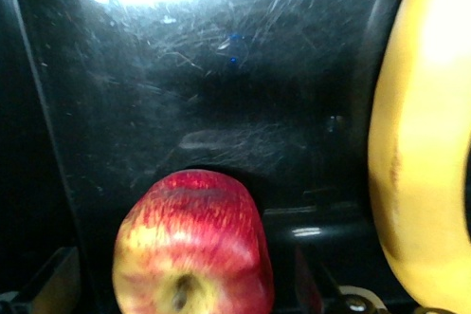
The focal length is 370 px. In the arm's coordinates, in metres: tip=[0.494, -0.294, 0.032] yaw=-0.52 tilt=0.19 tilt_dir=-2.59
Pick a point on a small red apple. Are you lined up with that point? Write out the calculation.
Small red apple: at (193, 257)
Spot straight below the gripper: (189, 254)
Gap right in the picture: about 0.006 m
Gap up in the picture: about 0.016 m
Picture right, in the arm's axes = (cos(yaw), sin(yaw)) = (cos(-0.52), sin(-0.52)) = (0.868, -0.497)
Picture up, in the arm's axes = (-sin(yaw), cos(yaw)) = (0.497, 0.868)
Move = gap right * picture right + gap up * picture up = 0.006 * (0.868, -0.497) + 0.016 * (0.497, 0.868) = (0.013, 0.011) m
New position = tip + move = (0.494, -0.294) + (0.013, 0.011) = (0.507, -0.283) m
Length of the move = sqrt(0.013^2 + 0.011^2) = 0.017 m
Lined up (within 0.02 m)? 0.017 < 0.02, so yes
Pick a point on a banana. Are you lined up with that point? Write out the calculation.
Banana: at (433, 140)
Spot straight below the gripper: (189, 254)
Gap right in the picture: about 0.100 m
Gap up in the picture: about 0.053 m
Picture right, in the arm's axes = (cos(yaw), sin(yaw)) = (cos(-0.52), sin(-0.52)) = (0.868, -0.497)
Picture up, in the arm's axes = (-sin(yaw), cos(yaw)) = (0.497, 0.868)
Move = gap right * picture right + gap up * picture up = 0.100 * (0.868, -0.497) + 0.053 * (0.497, 0.868) = (0.113, -0.004) m
New position = tip + move = (0.494, -0.294) + (0.113, -0.004) = (0.607, -0.298) m
Length of the move = sqrt(0.113^2 + (-0.004)^2) = 0.113 m
Lined up (within 0.02 m)? 0.113 >= 0.02, so no
